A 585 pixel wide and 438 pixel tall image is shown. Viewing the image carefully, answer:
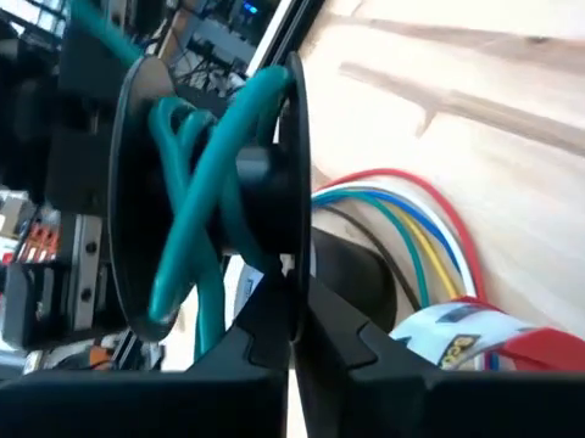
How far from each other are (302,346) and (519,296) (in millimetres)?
179

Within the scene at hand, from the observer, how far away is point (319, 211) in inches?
15.61

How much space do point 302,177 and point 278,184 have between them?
13mm

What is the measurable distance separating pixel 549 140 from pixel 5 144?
0.273 metres

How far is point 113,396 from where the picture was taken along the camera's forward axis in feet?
0.109

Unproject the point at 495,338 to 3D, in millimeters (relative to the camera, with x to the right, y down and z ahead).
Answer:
(69, 41, 143)

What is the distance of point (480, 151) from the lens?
0.888 feet

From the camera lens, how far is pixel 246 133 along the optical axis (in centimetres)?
9.0

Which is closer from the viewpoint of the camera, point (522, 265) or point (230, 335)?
point (230, 335)

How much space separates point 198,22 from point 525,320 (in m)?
2.090

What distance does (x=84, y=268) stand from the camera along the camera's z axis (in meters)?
0.159

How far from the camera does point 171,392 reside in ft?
0.110

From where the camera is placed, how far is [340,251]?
10.85 inches

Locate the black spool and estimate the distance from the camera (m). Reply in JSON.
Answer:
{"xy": [285, 183], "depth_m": 0.100}

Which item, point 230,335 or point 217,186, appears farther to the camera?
point 217,186

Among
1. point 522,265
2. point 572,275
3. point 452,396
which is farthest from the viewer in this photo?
point 522,265

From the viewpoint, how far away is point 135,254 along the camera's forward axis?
0.089 metres

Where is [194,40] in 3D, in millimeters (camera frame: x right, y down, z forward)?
(-527, -957, 2057)
